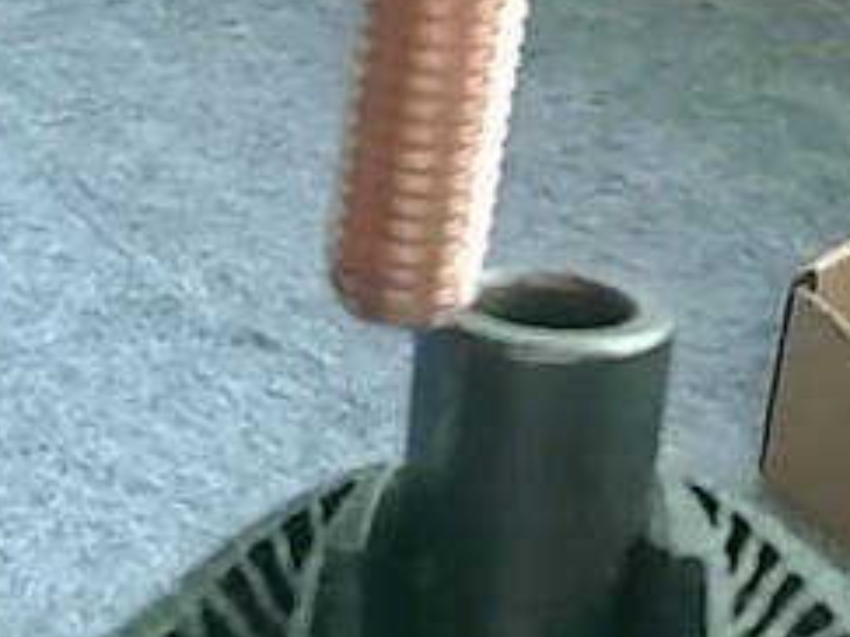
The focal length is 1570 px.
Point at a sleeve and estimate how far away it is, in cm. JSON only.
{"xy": [536, 523], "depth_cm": 10.8}
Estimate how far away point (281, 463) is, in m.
0.31
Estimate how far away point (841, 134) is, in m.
0.44
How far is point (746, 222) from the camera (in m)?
0.40
